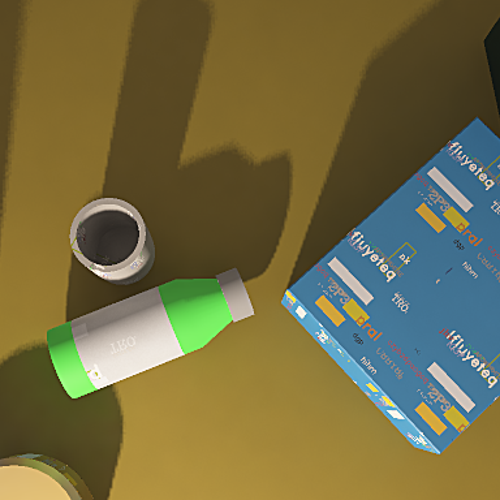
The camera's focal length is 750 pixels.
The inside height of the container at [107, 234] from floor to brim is 0.054 m.
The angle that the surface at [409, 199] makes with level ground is 0 deg.
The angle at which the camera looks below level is 79 deg.
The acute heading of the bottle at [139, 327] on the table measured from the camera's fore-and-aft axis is 65 deg.
